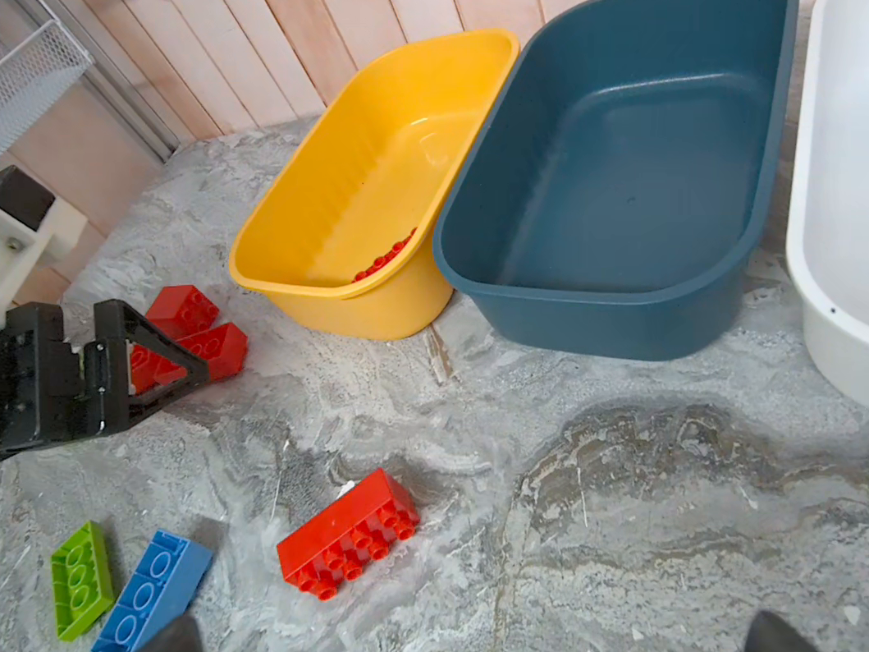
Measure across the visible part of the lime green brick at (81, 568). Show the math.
Actual size ≈ 6.9 cm
Edge pixels: (78, 530), (87, 630)
Apparent size = √((87 − 78)² + (630 − 530)²) = 100 px
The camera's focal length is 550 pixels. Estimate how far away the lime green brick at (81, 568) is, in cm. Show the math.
Distance from the camera = focal length × actual size ÷ apparent size = 550 × 6.9 ÷ 100 = 38.0 cm
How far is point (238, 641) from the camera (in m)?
0.299
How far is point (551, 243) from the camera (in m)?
0.363
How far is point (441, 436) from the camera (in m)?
0.322
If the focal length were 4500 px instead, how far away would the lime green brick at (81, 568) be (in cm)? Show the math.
Distance from the camera = focal length × actual size ÷ apparent size = 4500 × 6.9 ÷ 100 = 310.5 cm
